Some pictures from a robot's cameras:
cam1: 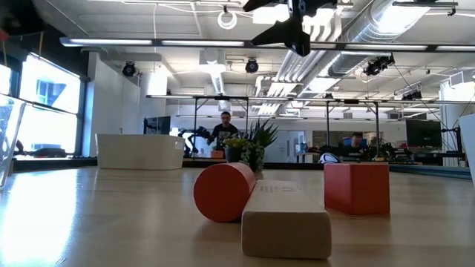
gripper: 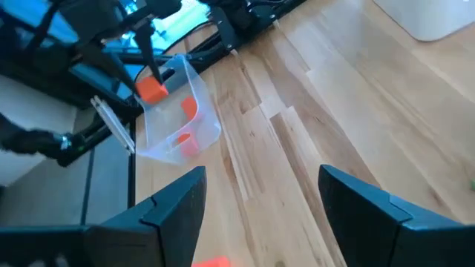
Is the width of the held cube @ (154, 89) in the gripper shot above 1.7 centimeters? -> yes
